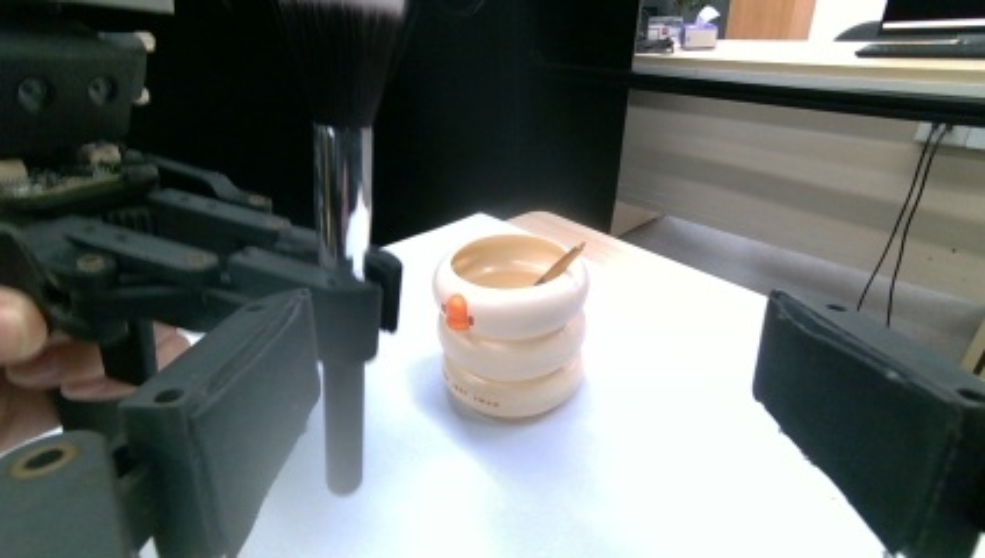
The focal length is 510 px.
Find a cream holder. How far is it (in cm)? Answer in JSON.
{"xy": [512, 324], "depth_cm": 29.4}
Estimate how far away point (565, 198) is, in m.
1.37
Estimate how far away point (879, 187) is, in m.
1.20
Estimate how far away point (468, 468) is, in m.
0.30
